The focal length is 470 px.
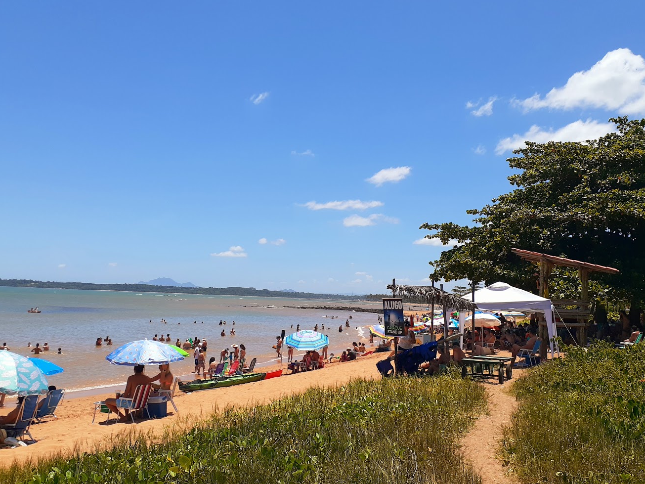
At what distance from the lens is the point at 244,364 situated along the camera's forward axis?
1968 centimetres

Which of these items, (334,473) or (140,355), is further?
(140,355)

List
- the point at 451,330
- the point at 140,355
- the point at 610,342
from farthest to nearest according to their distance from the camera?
the point at 451,330 → the point at 610,342 → the point at 140,355

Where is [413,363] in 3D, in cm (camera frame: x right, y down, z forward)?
(237, 316, 1205)

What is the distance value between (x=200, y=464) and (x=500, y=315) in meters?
26.4

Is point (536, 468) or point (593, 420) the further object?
point (593, 420)

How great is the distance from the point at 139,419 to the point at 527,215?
16222mm

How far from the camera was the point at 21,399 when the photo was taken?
30.5 ft

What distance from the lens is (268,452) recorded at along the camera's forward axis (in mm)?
5318

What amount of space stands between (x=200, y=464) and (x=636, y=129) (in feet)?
87.6

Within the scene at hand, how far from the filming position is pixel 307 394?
9494 mm

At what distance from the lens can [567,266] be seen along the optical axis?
15.3m

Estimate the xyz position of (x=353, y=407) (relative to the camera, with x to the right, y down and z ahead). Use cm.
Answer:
(51, 268, 753)

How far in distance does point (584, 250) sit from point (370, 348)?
16.8 m

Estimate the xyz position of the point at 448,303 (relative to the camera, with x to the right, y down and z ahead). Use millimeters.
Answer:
(3585, 1767, 13232)

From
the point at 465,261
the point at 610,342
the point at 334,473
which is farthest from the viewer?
the point at 465,261

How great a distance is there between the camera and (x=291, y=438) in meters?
6.01

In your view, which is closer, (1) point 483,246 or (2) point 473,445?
(2) point 473,445

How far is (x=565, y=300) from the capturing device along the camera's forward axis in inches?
593

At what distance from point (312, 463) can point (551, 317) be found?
418 inches

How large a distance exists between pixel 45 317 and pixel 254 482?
62.4 metres

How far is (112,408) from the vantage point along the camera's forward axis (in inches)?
403

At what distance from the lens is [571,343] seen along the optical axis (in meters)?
15.6
